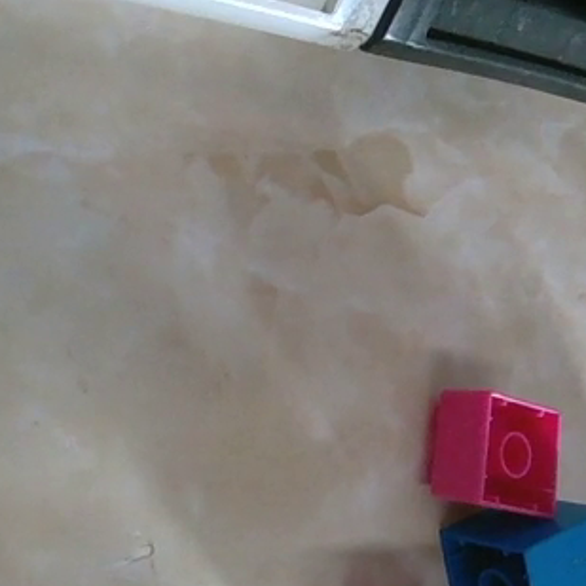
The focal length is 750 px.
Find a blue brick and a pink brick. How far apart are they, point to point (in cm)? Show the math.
Blue brick: at (543, 575), depth: about 20.0 cm
Pink brick: at (494, 452), depth: about 21.5 cm
Gap across the image: about 3.0 cm
Depth gap = 21.5 - 20.0 = 1.5 cm
Distance = sqrt(gap across the image^2 + depth gap^2) = sqrt(3.0^2 + 1.5^2) = 3.4 cm
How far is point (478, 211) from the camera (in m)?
0.258
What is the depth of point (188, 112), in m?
0.207
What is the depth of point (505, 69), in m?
0.231
